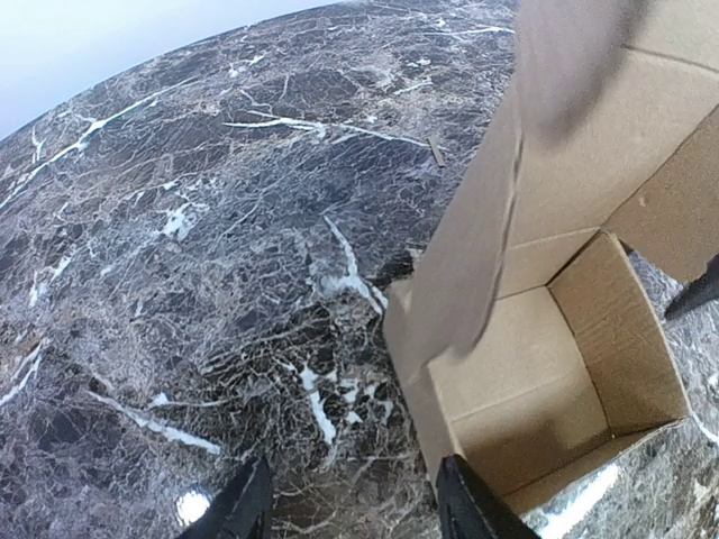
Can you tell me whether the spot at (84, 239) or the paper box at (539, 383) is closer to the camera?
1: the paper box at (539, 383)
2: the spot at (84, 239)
1
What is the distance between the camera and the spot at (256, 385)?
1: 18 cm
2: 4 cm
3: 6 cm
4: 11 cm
1
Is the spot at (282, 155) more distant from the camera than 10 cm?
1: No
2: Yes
2
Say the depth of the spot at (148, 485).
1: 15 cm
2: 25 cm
1
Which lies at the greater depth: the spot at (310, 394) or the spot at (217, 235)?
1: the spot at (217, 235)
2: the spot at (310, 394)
1
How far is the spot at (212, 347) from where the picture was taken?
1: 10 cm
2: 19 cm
2
